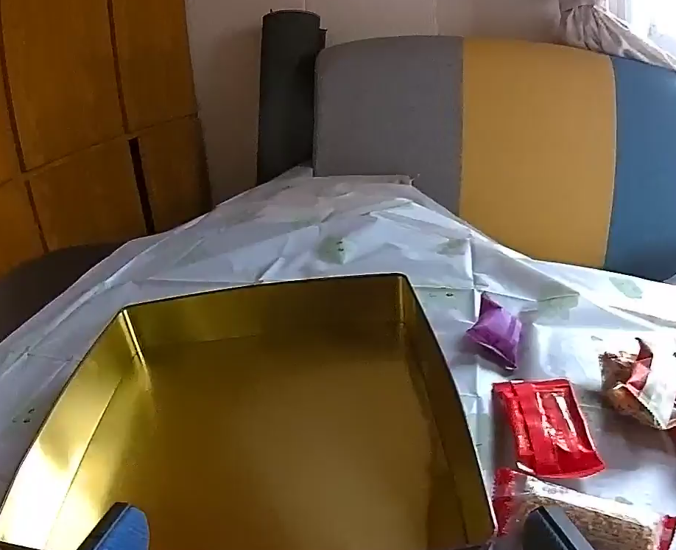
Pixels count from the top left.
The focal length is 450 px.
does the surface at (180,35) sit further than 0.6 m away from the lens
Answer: Yep.
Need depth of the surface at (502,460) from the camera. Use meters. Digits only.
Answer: 0.268
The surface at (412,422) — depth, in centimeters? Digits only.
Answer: 30.6
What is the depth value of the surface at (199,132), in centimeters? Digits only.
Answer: 148.9
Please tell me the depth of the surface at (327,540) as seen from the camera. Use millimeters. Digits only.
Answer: 222
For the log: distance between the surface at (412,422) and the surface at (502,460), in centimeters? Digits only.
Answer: 7.0
